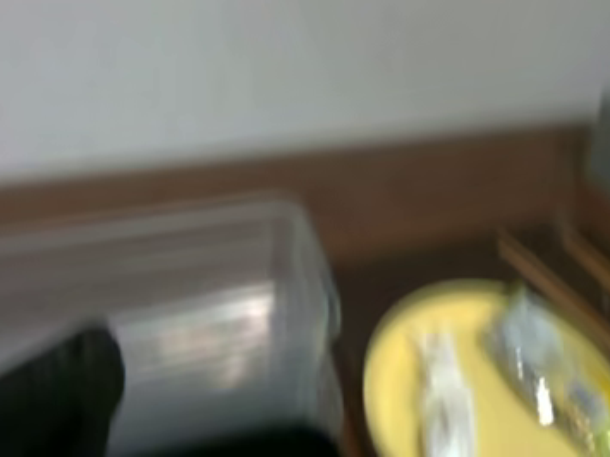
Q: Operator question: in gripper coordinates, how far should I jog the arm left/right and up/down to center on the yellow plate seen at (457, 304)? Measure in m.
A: 0.067 m right, 0.243 m down
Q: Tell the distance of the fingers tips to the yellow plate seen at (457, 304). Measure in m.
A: ~0.379 m
